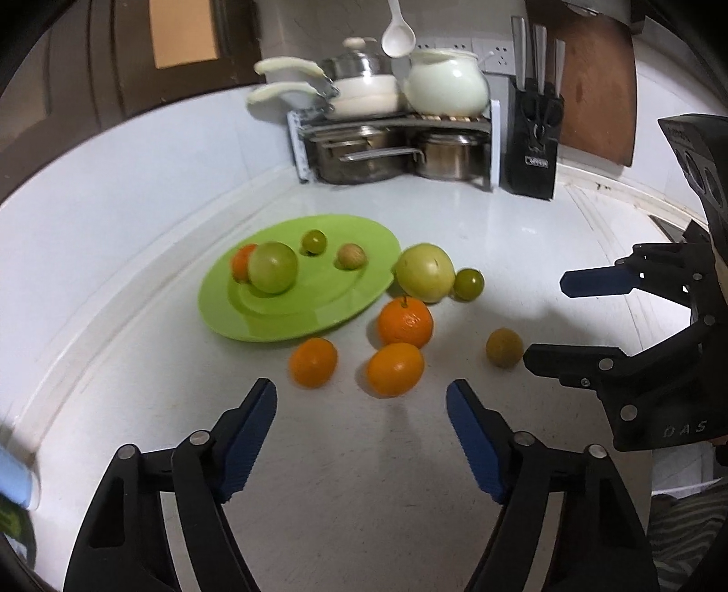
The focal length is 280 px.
Find the depth of the small rack at 396,121.

Approx. 40.4 cm

Could you estimate how far the white pan at 364,93 is from the camera?

Approx. 40.1 cm

please estimate depth for the point at 519,332

Approx. 20.1 cm

What is the depth separation between the point at 336,274 and the white pot at 448,84, the farther of the two?

Approx. 4.3 cm

I'm trying to figure out how much farther back the point at 415,130 is than the point at 442,313. Any idea?

Approx. 24.6 cm

Which has more distance from the camera: the black knife block at 535,136 or the point at 302,149?

The point at 302,149

